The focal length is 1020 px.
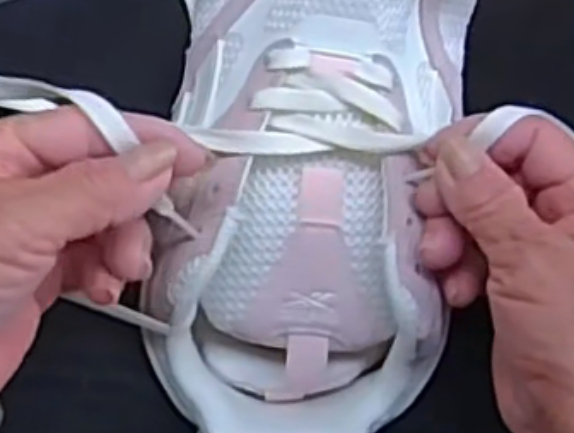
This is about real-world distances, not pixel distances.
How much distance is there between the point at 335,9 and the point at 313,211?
0.074 metres

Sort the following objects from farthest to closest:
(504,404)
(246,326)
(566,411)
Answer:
(246,326)
(504,404)
(566,411)

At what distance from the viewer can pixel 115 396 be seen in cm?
39.2

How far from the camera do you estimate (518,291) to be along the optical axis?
0.324m

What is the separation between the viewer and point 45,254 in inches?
11.77

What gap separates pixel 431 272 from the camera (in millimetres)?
377

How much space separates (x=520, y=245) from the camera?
32.5 centimetres

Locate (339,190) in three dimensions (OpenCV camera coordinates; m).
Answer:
(0.019, -0.009, 0.373)

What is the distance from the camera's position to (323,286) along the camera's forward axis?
0.379m

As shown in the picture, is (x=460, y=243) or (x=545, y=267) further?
(x=460, y=243)

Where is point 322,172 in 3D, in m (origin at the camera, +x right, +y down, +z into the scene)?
(0.013, -0.016, 0.371)

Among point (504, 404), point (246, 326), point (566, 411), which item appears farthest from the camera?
point (246, 326)

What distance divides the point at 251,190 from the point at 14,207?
0.334 ft

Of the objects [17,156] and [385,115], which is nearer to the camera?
[17,156]

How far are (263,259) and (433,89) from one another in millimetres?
93

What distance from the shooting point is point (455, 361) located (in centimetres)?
39.8

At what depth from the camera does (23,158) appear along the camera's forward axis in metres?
0.318

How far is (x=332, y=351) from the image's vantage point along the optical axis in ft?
1.270

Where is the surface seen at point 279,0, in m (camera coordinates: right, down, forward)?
(-0.003, -0.081, 0.382)

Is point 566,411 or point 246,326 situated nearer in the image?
point 566,411

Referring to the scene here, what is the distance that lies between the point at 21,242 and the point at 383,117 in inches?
5.61

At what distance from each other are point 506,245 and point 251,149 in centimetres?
9.6
